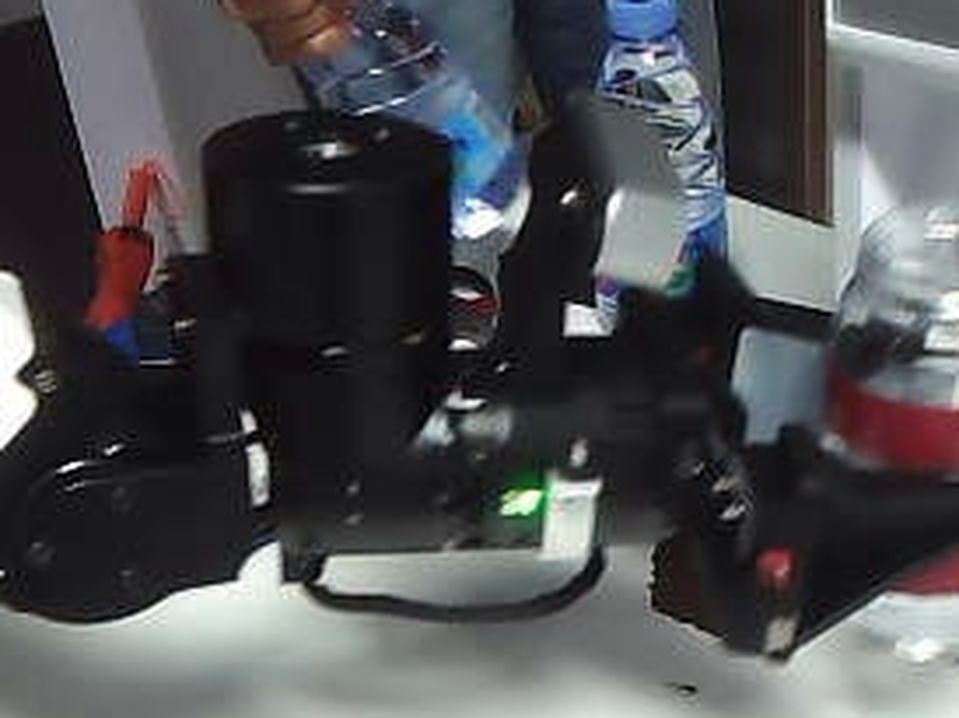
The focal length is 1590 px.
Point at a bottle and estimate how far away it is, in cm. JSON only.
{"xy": [946, 344], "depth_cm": 41.0}
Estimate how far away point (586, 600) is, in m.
0.607
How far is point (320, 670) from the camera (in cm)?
59.0
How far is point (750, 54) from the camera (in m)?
2.319
